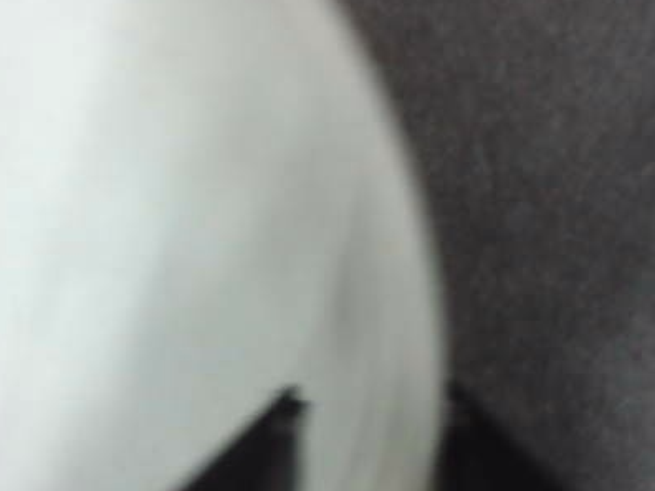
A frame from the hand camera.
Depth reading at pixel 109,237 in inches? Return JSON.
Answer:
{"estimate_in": 6.1}
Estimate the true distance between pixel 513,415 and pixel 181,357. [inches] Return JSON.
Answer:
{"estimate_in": 2.6}
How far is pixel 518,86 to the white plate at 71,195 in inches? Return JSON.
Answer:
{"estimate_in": 3.6}
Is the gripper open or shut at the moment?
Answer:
It's open, with a gap between its two fingers.
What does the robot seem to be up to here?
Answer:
It seems to be lining up to grasp a rounded object by its edge, or letting go of it.
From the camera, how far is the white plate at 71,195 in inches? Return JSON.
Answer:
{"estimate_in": 6.2}
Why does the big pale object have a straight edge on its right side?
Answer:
Its right edge isn't straight; it curves.
